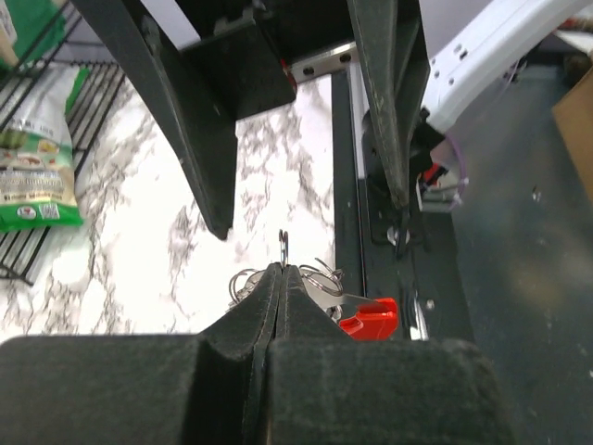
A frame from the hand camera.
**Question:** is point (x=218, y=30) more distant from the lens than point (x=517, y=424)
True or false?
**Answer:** False

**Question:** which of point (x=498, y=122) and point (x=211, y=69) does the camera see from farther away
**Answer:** Point (x=498, y=122)

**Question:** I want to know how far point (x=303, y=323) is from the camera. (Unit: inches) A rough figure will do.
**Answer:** 3 inches

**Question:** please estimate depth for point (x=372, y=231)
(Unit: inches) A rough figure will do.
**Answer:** 19 inches

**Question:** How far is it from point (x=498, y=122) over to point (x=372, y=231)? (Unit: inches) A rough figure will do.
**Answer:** 13 inches

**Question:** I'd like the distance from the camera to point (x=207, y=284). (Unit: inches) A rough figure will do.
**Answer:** 18 inches

